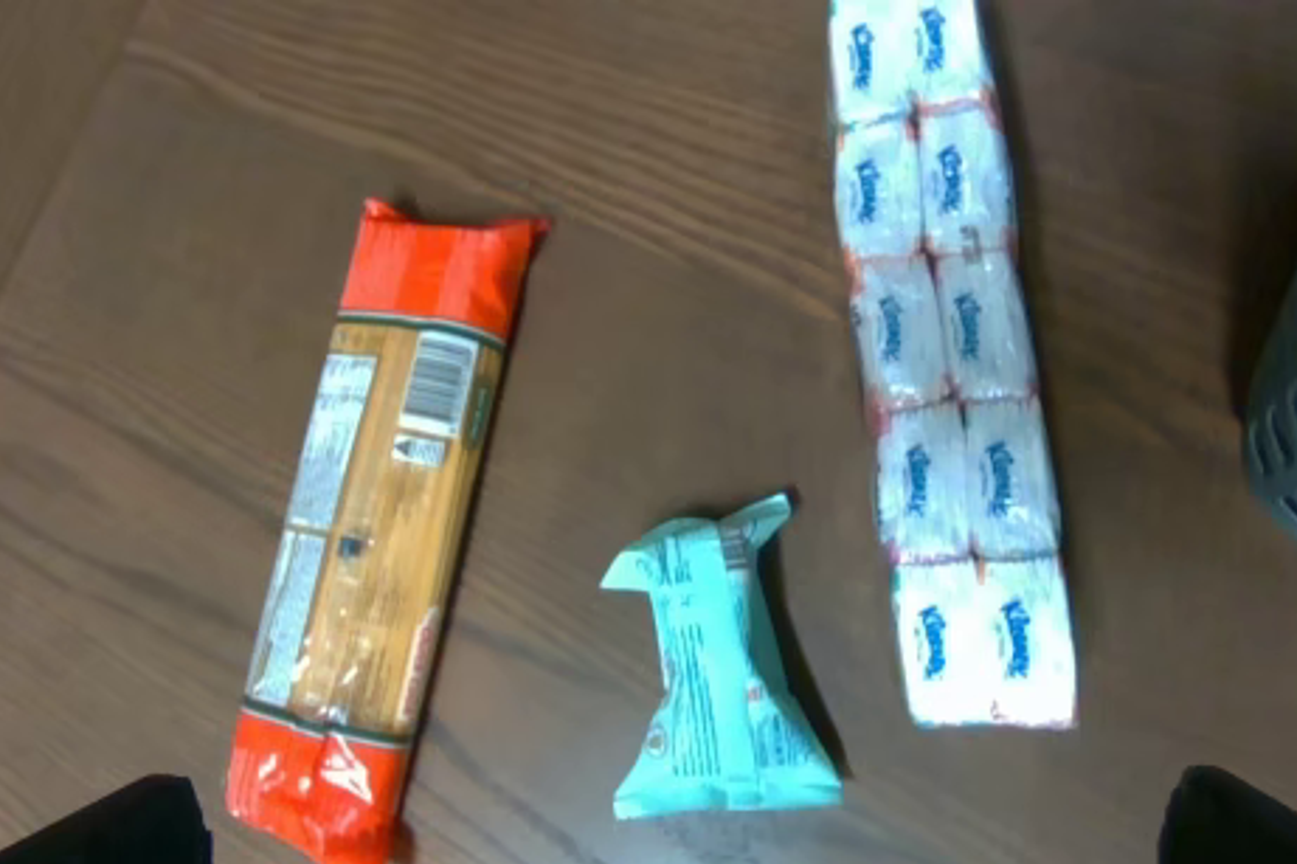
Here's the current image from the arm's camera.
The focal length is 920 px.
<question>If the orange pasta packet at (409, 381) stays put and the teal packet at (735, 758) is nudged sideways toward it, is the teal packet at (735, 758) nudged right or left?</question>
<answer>Left.</answer>
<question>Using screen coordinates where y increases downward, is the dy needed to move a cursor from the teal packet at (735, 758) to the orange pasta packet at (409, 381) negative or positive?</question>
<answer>Negative.</answer>
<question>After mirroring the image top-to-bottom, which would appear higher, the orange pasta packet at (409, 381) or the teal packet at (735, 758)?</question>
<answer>The teal packet.</answer>
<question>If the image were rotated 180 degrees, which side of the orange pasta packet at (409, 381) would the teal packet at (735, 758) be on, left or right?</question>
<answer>Left.</answer>
